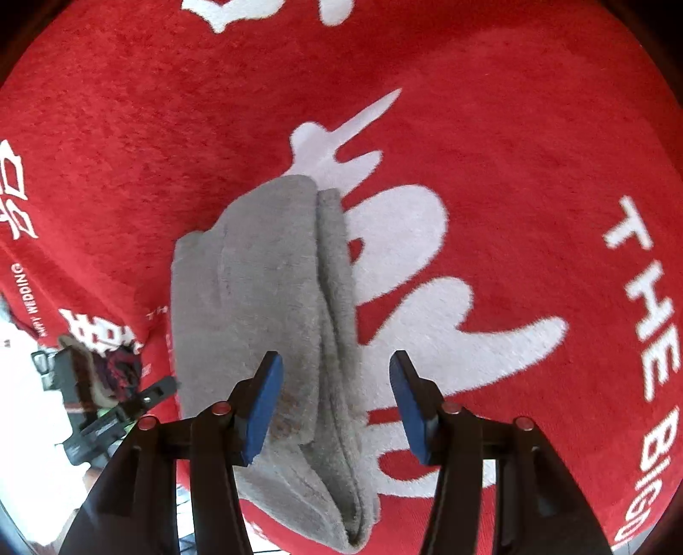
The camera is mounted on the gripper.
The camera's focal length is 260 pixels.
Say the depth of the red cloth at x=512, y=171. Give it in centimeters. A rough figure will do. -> 12 centimeters from the camera.
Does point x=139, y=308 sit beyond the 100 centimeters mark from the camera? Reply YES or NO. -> NO.
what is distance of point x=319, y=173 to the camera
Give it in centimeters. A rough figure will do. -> 21 centimeters.
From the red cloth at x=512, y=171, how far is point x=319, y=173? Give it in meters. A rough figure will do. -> The distance is about 0.16 meters.
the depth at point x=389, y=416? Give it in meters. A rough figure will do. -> It's 0.15 meters away.
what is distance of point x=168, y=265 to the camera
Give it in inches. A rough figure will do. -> 14 inches, roughly.
